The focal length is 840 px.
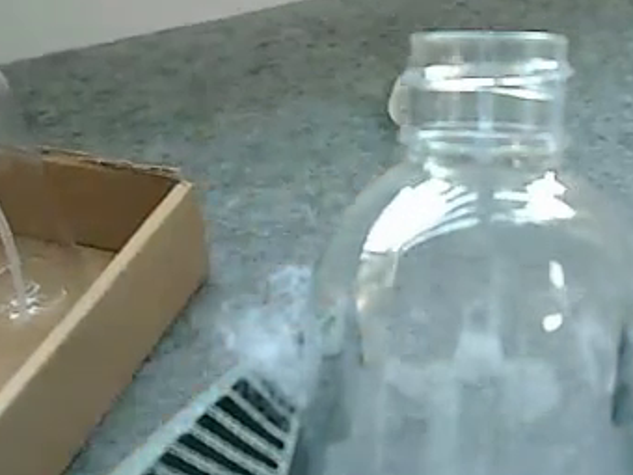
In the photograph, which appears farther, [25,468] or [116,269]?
[116,269]

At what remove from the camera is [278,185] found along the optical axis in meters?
0.34

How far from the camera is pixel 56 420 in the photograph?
241 mm

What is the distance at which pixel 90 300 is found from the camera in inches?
9.60

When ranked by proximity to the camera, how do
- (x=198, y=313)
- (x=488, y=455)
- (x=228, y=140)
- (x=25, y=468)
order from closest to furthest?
1. (x=488, y=455)
2. (x=25, y=468)
3. (x=198, y=313)
4. (x=228, y=140)

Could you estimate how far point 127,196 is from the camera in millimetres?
298

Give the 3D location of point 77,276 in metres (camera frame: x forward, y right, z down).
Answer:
(0.312, -0.085, 0.014)

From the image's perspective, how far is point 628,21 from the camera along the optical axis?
41.5 cm

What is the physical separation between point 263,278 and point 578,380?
0.682ft

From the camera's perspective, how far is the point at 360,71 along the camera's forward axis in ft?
1.33

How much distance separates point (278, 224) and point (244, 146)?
0.06 meters

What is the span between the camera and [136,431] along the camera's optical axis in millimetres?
260

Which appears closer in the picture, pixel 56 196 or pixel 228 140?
pixel 56 196

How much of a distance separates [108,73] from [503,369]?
36.4 cm

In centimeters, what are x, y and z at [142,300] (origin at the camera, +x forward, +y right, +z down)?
(26.7, -5.3, 1.9)

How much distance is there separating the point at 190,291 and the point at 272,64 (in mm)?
162

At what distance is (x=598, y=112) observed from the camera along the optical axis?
0.36 meters

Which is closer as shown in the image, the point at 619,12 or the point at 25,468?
the point at 25,468

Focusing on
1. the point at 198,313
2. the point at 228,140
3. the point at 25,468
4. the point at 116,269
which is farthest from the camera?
the point at 228,140

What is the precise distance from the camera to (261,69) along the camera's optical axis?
1.365ft

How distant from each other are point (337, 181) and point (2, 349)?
13.5 centimetres

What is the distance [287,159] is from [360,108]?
4.6 cm

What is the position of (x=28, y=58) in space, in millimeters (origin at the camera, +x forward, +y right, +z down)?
(450, -148, -93)
